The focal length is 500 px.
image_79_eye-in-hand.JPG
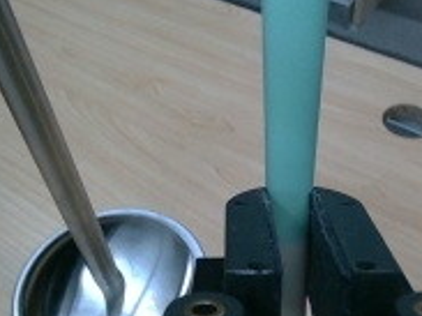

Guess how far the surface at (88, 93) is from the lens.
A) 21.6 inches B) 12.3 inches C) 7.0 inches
A
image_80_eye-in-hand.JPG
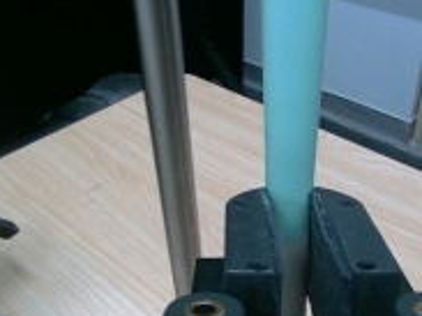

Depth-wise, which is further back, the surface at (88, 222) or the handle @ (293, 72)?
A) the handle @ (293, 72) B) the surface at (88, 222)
B
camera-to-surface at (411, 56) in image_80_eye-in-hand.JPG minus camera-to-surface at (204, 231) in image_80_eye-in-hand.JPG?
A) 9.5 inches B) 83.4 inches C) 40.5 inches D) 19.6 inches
C
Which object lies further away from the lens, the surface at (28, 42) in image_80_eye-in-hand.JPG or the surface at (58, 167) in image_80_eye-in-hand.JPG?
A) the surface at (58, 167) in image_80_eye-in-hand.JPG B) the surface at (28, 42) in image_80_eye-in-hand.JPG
B
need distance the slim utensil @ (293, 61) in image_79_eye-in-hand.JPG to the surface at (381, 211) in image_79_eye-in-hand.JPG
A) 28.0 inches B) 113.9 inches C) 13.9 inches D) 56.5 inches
C
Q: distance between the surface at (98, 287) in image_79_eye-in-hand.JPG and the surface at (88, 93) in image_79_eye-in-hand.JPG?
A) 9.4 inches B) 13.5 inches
A
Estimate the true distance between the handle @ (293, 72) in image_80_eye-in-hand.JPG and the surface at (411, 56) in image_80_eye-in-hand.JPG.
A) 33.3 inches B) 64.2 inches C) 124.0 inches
B
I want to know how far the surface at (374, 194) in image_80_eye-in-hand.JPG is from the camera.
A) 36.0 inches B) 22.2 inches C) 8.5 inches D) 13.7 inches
B
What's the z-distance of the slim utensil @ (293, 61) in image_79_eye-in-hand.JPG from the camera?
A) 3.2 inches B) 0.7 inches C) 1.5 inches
A
